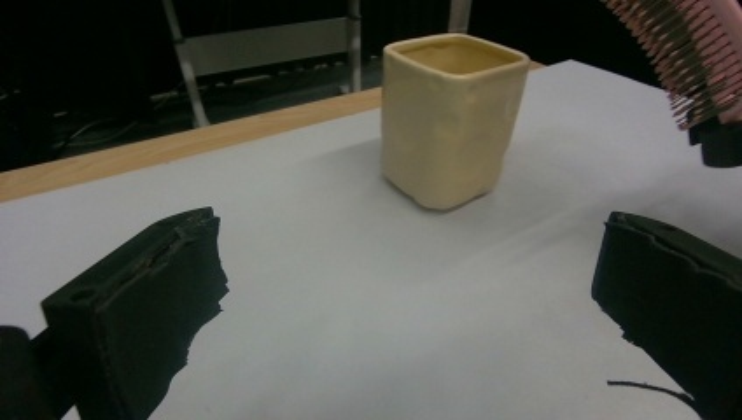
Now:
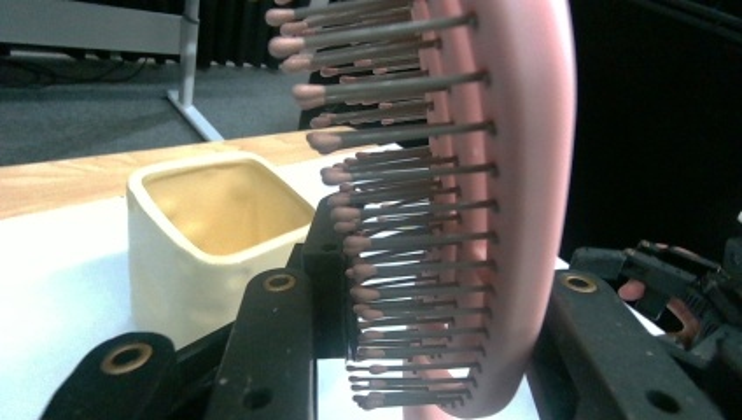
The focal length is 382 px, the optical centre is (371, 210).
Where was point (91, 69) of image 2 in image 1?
[283, 81]
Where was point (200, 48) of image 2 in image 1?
[362, 41]
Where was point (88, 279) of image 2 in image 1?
[346, 157]
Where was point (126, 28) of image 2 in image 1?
[307, 38]
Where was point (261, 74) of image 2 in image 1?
hidden
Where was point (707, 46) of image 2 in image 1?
out of view
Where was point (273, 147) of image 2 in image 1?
hidden
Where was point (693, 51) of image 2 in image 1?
out of view
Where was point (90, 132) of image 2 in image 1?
hidden
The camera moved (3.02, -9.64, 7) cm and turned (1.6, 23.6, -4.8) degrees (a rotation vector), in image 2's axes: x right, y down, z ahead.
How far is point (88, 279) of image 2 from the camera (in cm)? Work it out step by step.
Match in image 1: (346, 157)
Lens distortion: small
Without the rotation = (346, 157) rotated by (-1.6, -23.6, 4.8) degrees = (179, 153)
Disparity in y = 153 - 279 = -126 px
Pixels from centre = 153 - 210 = -57 px
Depth = (focal length · move down - pixels from centre · move ahead) / disparity = (382 · (-9.64) - (-57) · 7) / (-126) = (-3682.48 - (-399)) / (-126) = -3283.48 / (-126) = 26.1 cm
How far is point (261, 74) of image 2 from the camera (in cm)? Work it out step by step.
Match in image 1: hidden, so can't triangulate
Estimated depth ≈ 235.3 cm
